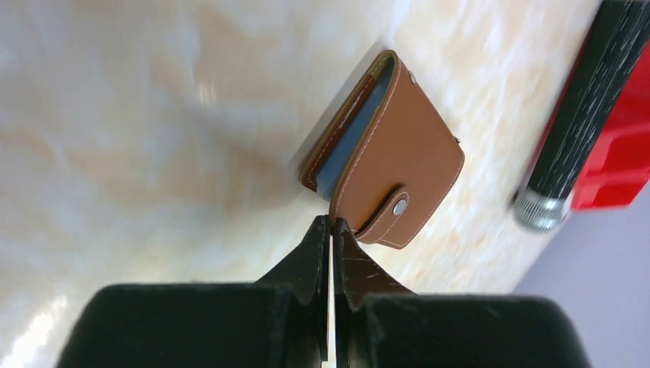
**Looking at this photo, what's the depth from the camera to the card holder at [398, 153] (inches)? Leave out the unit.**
6.4

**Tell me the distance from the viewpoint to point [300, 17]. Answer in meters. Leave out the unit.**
0.116

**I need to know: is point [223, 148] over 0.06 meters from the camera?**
yes

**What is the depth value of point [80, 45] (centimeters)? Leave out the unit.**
8.3

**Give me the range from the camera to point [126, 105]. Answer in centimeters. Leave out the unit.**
9.6

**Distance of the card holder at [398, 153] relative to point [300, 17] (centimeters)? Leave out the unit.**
7.7

